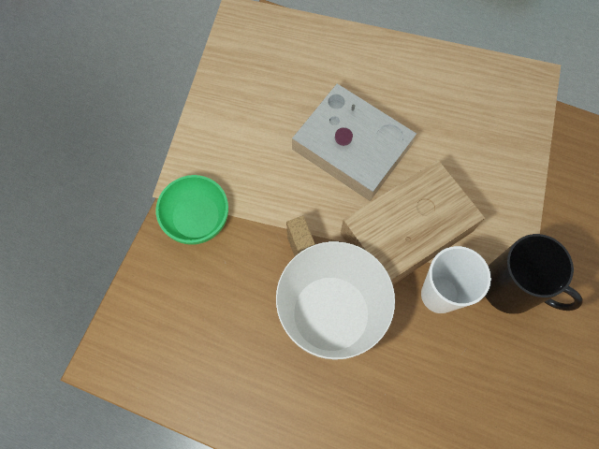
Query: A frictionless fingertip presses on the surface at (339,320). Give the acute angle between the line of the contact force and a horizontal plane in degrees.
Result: Around 90 deg
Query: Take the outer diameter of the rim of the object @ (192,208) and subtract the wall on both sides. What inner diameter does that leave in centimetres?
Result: Around 9.7 centimeters
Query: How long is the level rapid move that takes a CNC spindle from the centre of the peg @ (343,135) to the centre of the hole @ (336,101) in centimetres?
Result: Around 6.3 centimeters
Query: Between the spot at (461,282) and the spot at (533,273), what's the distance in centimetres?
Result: Around 11.9 centimeters
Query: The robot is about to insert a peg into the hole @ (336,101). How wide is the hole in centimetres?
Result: Around 2.6 centimeters
